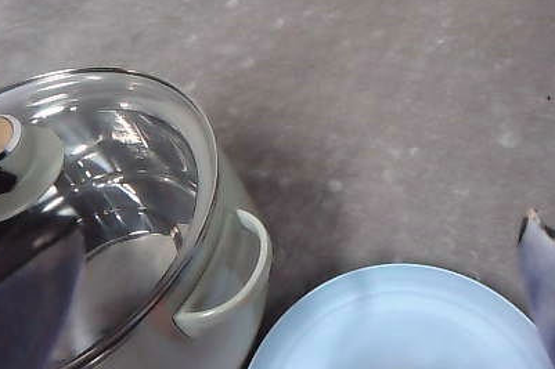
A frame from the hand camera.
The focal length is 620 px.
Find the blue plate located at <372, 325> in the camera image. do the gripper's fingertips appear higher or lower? higher
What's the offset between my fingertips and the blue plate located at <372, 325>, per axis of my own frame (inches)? right 1.9 inches, down 8.4 inches, forward 8.9 inches
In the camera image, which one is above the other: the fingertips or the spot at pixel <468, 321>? the fingertips
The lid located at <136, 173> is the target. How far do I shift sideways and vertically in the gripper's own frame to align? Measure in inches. left 5.1 inches, down 5.8 inches
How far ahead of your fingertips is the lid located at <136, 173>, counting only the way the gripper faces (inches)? approx. 12.6 inches
